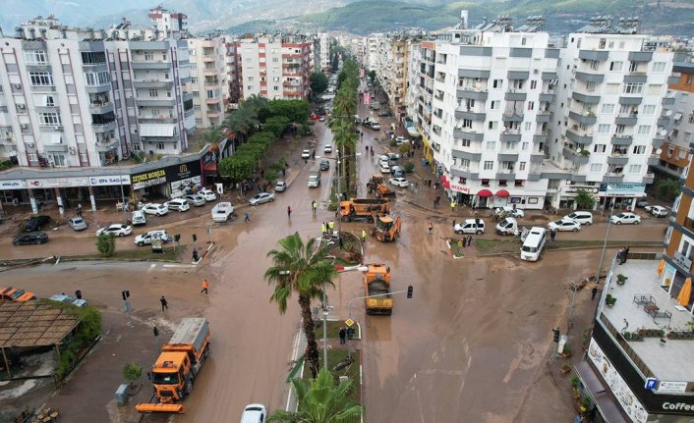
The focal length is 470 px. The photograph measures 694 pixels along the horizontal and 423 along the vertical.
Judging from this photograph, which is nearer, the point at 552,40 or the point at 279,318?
the point at 279,318

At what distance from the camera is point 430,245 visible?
165 feet

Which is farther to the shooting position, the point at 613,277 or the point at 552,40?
the point at 552,40

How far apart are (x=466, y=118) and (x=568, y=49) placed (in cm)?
1763

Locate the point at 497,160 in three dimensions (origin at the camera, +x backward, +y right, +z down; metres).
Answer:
(-56.94, 18.22, -6.17)

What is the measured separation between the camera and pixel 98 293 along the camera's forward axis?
40688 mm

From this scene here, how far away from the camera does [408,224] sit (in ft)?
184

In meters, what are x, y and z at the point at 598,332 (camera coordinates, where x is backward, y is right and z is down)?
(-27.06, 14.41, 6.94)

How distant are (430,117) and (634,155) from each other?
30230 mm

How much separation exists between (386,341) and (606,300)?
1450 centimetres

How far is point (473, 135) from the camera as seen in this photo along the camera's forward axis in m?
56.2

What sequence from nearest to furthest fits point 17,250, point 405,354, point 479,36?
1. point 405,354
2. point 17,250
3. point 479,36

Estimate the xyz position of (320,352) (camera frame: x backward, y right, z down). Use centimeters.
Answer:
(-3219, -178, 966)

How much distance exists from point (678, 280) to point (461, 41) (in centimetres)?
4776

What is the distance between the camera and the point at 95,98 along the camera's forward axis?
58000 mm

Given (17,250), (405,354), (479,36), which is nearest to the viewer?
(405,354)

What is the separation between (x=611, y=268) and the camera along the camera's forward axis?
34469 millimetres

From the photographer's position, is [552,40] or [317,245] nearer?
[317,245]

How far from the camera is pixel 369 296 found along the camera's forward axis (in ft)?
116

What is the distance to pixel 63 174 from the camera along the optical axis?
2212 inches

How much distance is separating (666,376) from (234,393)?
23.2 metres

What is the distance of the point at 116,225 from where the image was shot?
52844mm

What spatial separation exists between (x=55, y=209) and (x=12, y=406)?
37.9m
